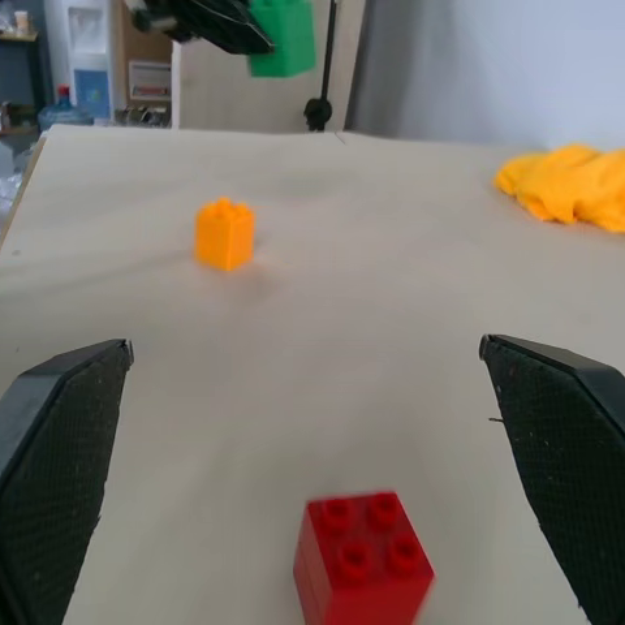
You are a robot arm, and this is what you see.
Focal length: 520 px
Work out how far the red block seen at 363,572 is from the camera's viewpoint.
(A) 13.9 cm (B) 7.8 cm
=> A
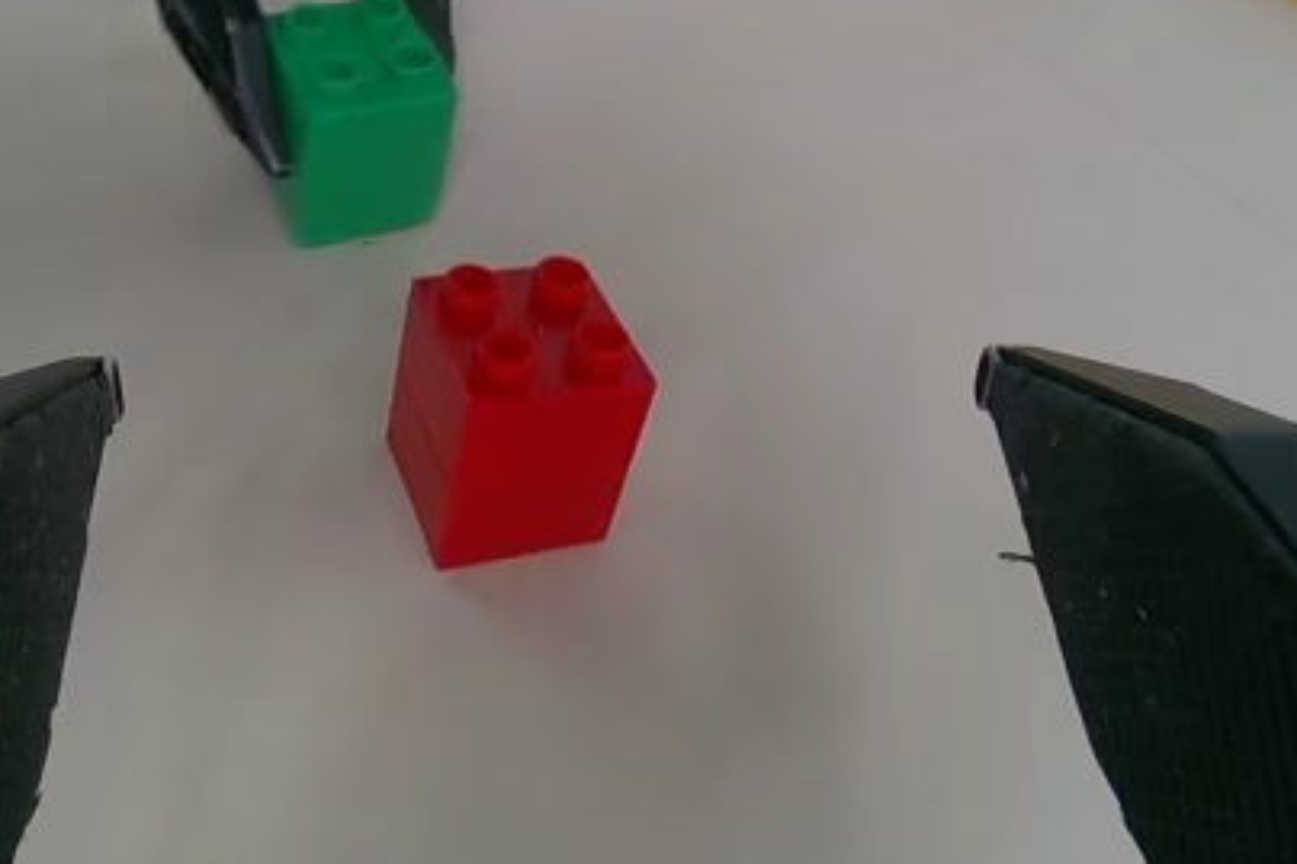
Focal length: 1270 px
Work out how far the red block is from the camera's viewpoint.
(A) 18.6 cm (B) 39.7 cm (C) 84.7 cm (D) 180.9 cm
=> A
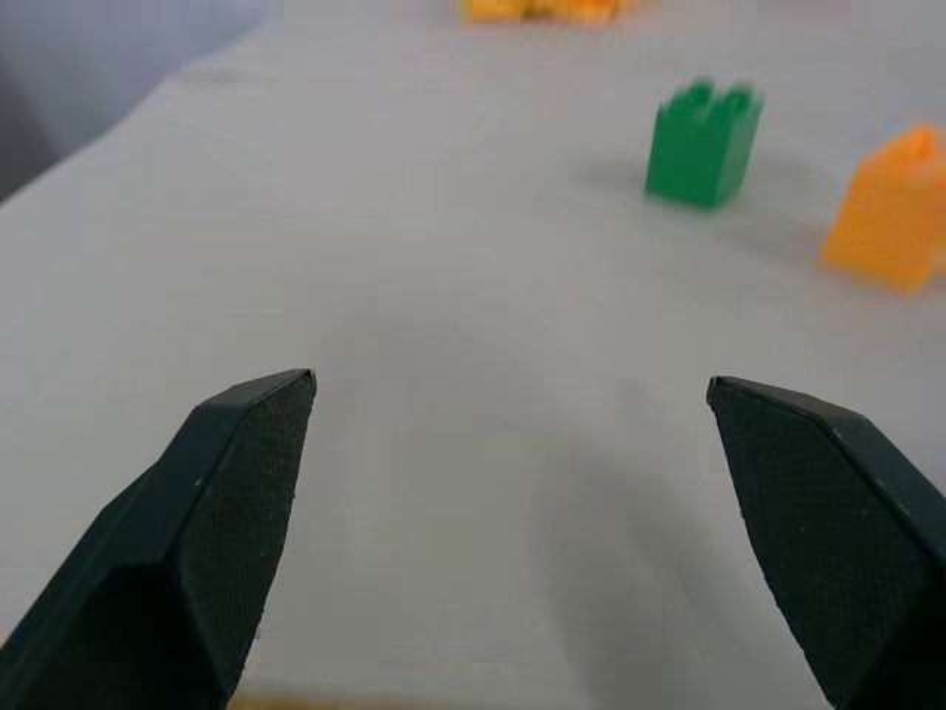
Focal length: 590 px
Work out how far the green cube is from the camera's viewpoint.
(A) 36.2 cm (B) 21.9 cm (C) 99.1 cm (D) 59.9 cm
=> B
